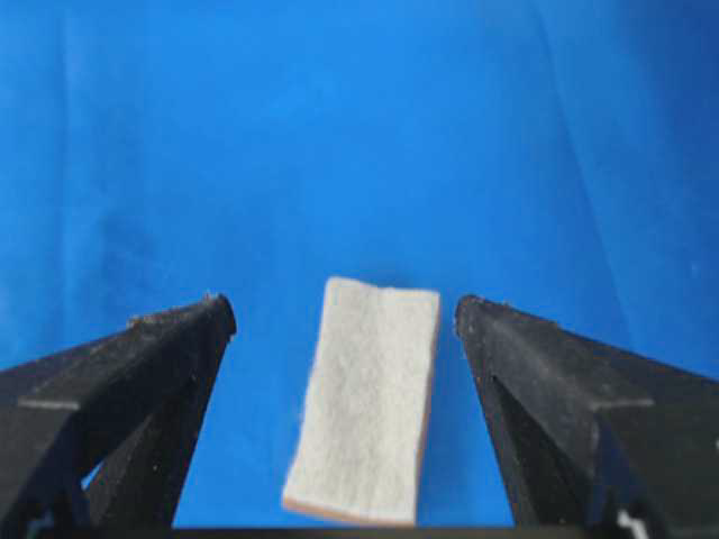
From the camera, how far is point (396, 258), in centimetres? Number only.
38.3
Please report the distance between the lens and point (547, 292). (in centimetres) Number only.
37.5
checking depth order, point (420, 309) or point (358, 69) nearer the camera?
point (420, 309)
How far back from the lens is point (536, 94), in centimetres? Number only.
42.6
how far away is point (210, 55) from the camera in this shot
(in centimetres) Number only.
43.8
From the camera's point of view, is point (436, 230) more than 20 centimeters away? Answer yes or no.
yes
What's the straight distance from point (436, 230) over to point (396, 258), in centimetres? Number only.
2.8
